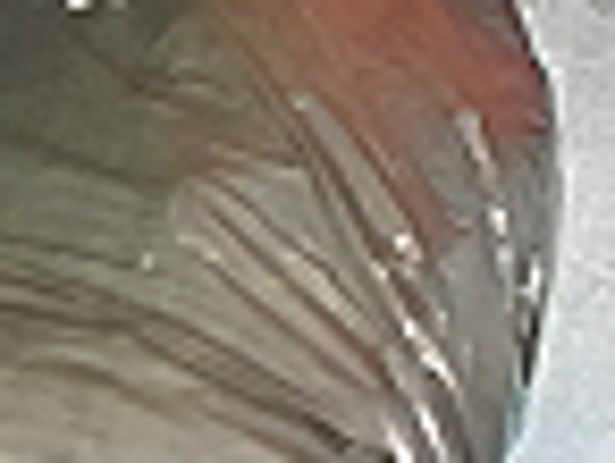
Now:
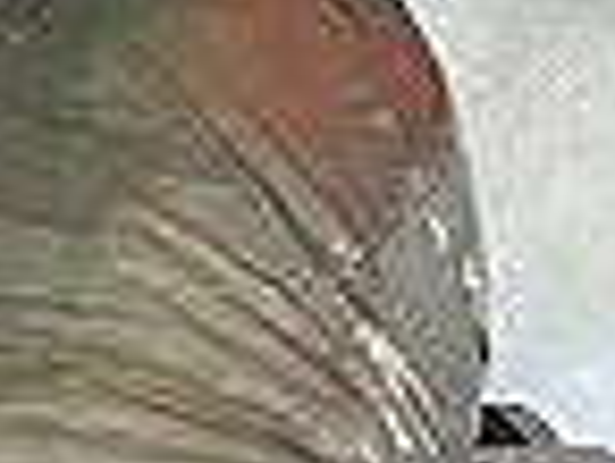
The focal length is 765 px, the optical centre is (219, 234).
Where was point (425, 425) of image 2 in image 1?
moved
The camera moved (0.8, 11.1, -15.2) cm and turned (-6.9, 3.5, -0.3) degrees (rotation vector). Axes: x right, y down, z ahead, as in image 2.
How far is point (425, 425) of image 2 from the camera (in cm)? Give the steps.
Same point in image 1: it moved, so can't triangulate
Estimated depth ≈ 13.3 cm
